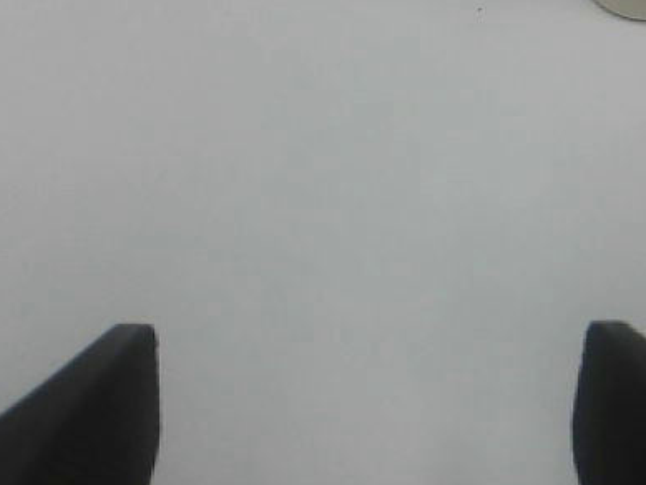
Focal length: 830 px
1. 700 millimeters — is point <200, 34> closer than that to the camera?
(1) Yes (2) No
1
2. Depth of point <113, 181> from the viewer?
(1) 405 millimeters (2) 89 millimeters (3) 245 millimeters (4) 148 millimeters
1
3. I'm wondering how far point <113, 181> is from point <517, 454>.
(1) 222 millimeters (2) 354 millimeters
1
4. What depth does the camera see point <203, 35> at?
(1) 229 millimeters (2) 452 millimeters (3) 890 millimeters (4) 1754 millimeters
2
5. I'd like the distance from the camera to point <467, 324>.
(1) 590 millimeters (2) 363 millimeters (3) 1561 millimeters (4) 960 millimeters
2
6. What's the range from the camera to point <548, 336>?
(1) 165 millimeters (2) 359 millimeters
2
